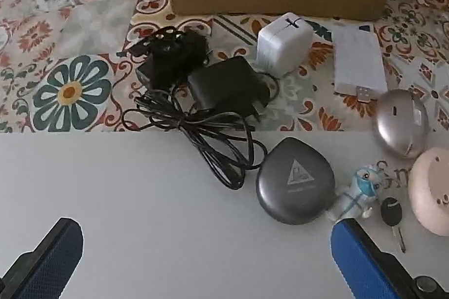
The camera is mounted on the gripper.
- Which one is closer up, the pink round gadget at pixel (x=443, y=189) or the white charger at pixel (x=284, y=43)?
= pink round gadget
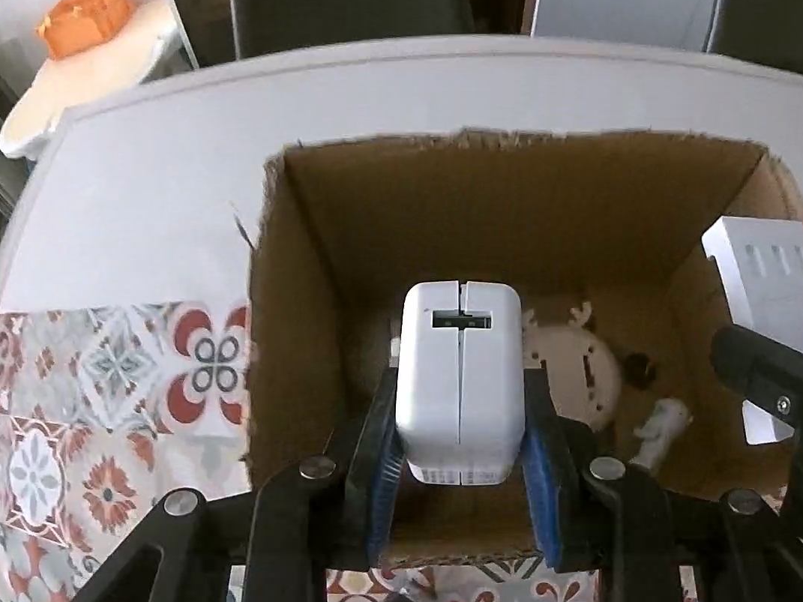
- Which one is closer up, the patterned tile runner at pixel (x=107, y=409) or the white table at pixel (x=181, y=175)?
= patterned tile runner
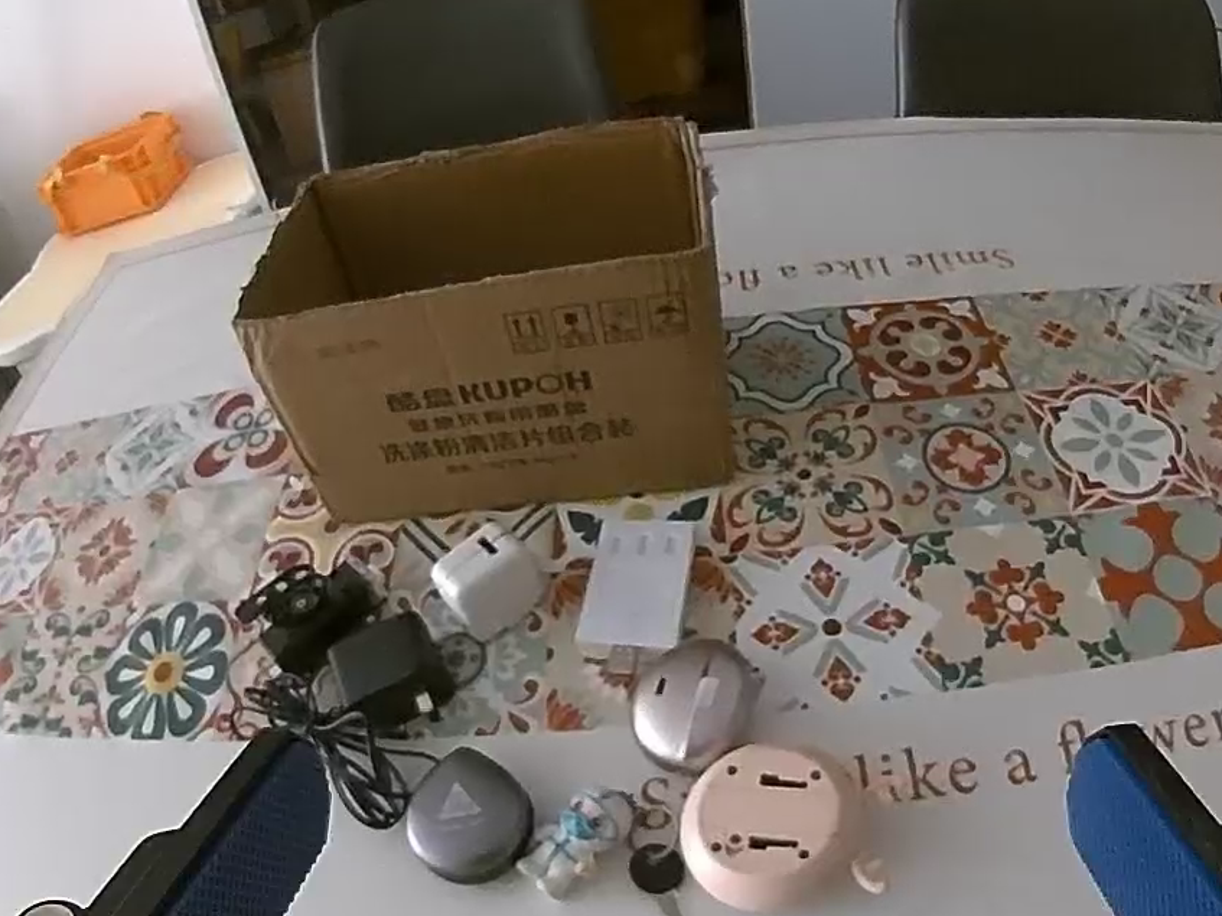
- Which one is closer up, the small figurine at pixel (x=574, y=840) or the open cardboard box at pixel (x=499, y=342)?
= small figurine
